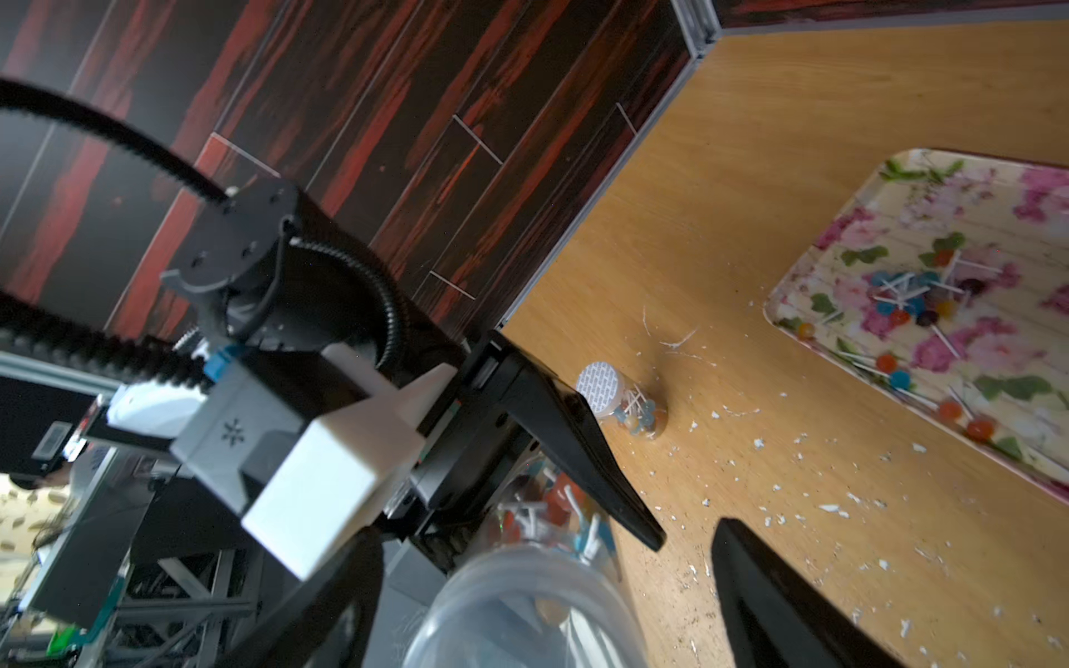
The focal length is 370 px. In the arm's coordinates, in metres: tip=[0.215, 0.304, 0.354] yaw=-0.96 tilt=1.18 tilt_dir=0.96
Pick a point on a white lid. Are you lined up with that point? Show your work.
White lid: pixel (599, 379)
Spot straight below the gripper: (802, 585)
Offset right in the picture: about -0.109 m
Offset up in the picture: about 0.168 m
Picture right, in the arm's axes = (cos(yaw), sin(yaw)) = (cos(-0.96), sin(-0.96)) = (0.574, -0.819)
Picture up, in the arm's axes = (-sin(yaw), cos(yaw)) = (0.819, 0.574)
Move = offset right * picture right + offset up * picture up = -0.109 * (0.574, -0.819) + 0.168 * (0.819, 0.574) = (0.075, 0.186) m
New position = tip + move = (0.215, 0.304) + (0.075, 0.186) = (0.290, 0.490) m
Length of the move = sqrt(0.075^2 + 0.186^2) = 0.201 m
Lined up (within 0.02 m)? 0.201 >= 0.02, so no
